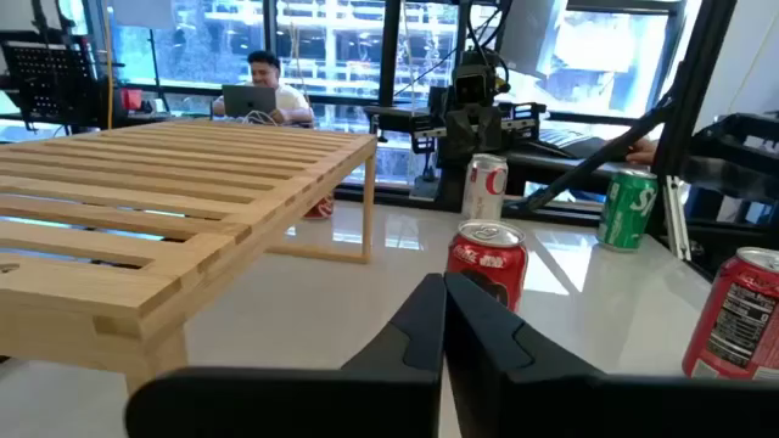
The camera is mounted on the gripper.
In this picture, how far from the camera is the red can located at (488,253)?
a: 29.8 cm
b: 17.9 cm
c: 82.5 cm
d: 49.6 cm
a: 29.8 cm
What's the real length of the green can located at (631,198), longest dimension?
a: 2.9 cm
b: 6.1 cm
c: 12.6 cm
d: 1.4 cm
c: 12.6 cm
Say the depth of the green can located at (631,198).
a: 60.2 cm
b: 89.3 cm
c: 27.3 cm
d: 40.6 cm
a: 60.2 cm
